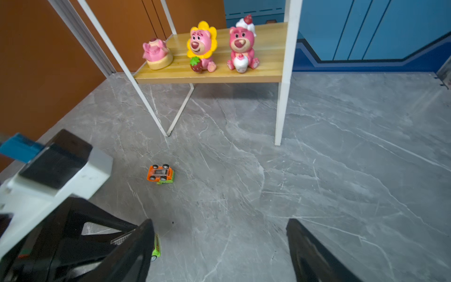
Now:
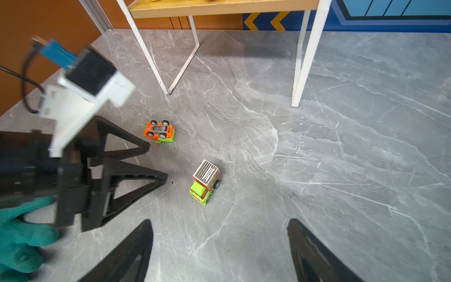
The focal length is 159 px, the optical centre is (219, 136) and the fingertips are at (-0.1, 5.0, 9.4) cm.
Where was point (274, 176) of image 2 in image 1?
[262, 212]
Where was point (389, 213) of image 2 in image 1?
[360, 242]
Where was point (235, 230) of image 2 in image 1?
[230, 266]
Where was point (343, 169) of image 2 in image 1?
[320, 203]
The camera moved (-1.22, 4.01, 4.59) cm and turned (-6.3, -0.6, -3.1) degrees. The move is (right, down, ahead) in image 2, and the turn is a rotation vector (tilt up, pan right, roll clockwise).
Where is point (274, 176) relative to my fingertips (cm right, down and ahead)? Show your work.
Same point in image 1: (262, 212)
Lens distortion: small, but non-square pixels can throw off triangulation
Estimated depth ≈ 24.2 cm
Right of the camera ≈ 8.4 cm
Down from the camera ≈ 5.8 cm
From the fingertips = (right, down, depth) - fingertips = (8.4, 5.8, 24.2) - (-0.1, 5.0, 9.4) = (8.5, 0.8, 14.8) cm
Would closing now pinch that exact spot? no
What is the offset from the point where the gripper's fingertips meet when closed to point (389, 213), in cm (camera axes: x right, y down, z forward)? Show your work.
Same point in image 1: (360, 242)
Lens distortion: small
Without the rotation = (360, 242) rotated by (6.3, 0.6, 3.1) degrees = (348, 226)
Parallax in x = 348 - 389 = -41 px
Pixels from centre = 348 - 219 = 129 px
Depth = (focal length * move right - pixels from centre * move ahead) / parallax = (159 * (-1.22) - 129 * 4.59) / (-41) = (-193.98 - 592.11) / (-41) = -786.09 / (-41) = 19.2 cm
Right of the camera ≈ 20.6 cm
Down from the camera ≈ 8.8 cm
From the fingertips = (right, down, depth) - fingertips = (20.6, 8.8, 19.2) - (-0.1, 5.0, 9.4) = (20.7, 3.8, 9.8) cm
Would closing now pinch that exact spot? no
